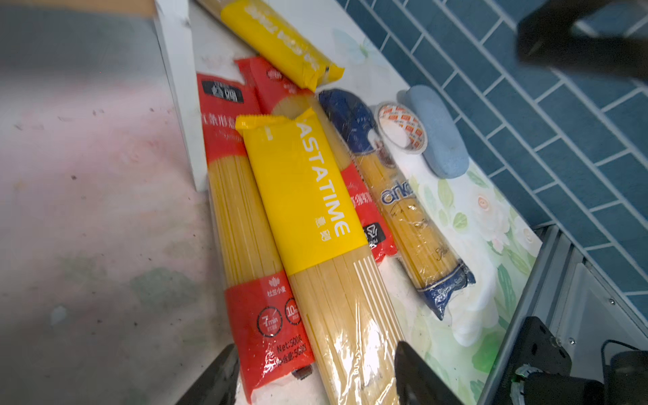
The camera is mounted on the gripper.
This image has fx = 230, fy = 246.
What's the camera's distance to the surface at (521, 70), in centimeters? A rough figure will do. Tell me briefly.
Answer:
36 centimetres or so.
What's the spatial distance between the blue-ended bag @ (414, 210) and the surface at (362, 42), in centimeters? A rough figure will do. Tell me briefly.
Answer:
Best guess: 34 centimetres.
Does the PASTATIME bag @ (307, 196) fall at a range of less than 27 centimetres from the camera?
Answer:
yes
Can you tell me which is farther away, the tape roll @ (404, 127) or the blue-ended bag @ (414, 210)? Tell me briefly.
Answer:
The tape roll.
